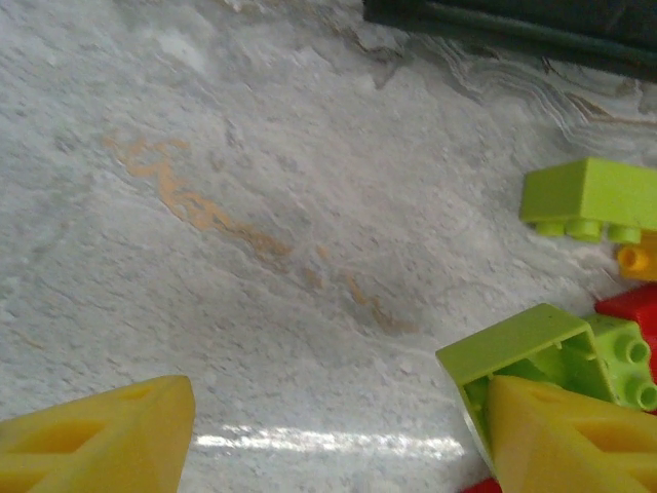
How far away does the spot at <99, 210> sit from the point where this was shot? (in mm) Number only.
130
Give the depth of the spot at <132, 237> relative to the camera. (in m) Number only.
0.132
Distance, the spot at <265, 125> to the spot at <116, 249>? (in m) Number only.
0.064
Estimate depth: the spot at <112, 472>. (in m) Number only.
0.062
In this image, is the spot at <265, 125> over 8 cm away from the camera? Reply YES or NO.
YES.
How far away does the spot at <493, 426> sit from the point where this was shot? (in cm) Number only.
8.9
